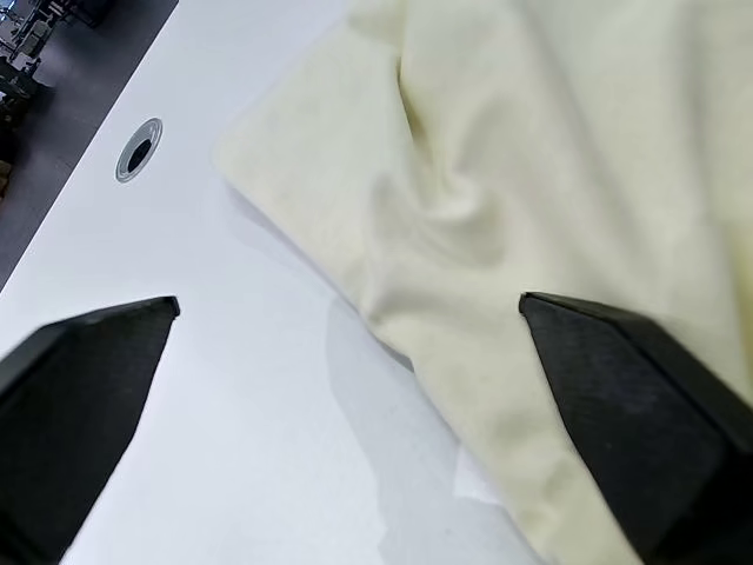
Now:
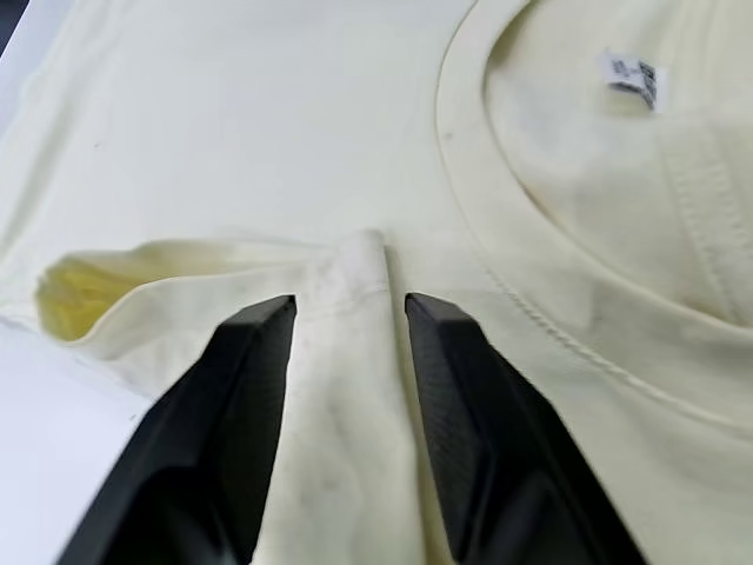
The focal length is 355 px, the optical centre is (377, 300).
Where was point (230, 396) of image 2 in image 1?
on the gripper
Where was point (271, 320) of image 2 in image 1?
on the gripper
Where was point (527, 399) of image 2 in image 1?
on the gripper
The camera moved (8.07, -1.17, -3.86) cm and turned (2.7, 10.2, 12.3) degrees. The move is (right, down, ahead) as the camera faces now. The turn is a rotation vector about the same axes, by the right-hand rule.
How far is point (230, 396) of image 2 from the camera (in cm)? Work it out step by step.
Same point in image 1: it moves with the camera, so can't triangulate
Depth by eye ~ 6.0 cm
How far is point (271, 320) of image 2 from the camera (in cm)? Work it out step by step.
Same point in image 1: it moves with the camera, so can't triangulate
Depth by eye ~ 7.9 cm
